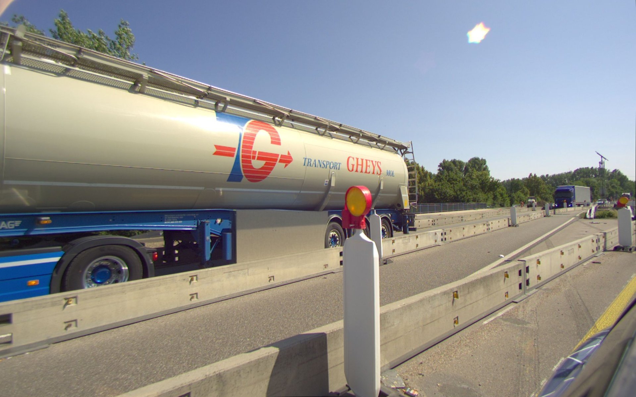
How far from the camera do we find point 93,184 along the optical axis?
4.99 m

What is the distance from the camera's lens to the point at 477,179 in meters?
79.3

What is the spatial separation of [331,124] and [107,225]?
600 centimetres

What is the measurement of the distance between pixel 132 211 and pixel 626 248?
41.9ft

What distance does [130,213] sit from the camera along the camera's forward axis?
566 centimetres

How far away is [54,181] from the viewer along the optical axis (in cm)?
462

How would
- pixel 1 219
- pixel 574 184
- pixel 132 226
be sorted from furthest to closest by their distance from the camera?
pixel 574 184
pixel 132 226
pixel 1 219

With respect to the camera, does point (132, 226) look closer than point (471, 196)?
Yes

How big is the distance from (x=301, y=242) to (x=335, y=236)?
4.66ft

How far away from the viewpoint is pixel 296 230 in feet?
25.6

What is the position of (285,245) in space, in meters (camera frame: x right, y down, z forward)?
(-0.65, 1.11, 7.49)

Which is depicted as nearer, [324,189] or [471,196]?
[324,189]

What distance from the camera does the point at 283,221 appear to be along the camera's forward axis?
7.52 meters

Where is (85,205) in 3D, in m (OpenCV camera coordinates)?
(-3.58, 0.16, 5.16)

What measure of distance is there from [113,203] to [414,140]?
10711mm

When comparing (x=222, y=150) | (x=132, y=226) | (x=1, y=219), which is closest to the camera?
(x=1, y=219)

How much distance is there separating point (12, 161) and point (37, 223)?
895 millimetres

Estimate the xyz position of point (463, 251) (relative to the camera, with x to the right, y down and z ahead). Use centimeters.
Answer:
(441, 161, 967)

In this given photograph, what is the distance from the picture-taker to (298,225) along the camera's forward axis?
784 cm

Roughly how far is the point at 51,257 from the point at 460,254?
901 cm

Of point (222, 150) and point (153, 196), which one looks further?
point (222, 150)

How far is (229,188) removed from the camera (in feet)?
22.3

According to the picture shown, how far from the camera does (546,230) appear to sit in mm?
16036
